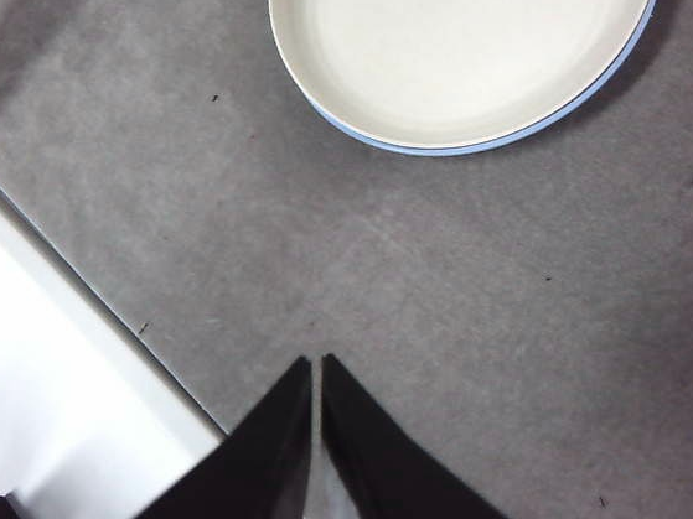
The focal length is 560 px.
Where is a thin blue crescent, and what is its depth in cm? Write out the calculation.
Location: (490, 145)
Edges: (278, 50), (632, 50)
Size in pixels = 632 − 278 = 354 px
Real size ≈ 18.5 cm
Distance = focal length × real size ÷ size in pixels = 560 × 18.5 ÷ 354 = 29.3 cm
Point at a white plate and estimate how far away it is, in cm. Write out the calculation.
Location: (464, 37)
Edges: (278, 50), (632, 50)
Size in pixels = 632 − 278 = 354 px
Real size ≈ 18.5 cm
Distance = focal length × real size ÷ size in pixels = 560 × 18.5 ÷ 354 = 29.3 cm
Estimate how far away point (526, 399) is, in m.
0.27
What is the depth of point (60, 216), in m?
0.40
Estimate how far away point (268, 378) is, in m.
0.32
